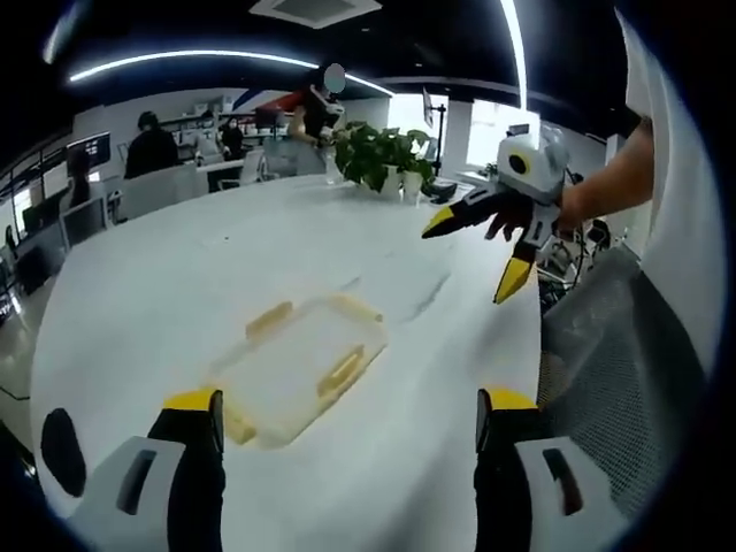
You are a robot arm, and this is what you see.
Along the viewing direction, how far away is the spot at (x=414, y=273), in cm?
Roughly 38.9 centimetres.

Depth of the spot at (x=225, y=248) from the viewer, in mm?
Around 415 millimetres.

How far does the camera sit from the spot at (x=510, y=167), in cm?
The depth is 21.5 centimetres.

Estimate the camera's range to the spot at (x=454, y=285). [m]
About 0.364 metres.

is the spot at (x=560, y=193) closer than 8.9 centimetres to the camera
No

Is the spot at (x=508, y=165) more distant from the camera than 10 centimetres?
Yes

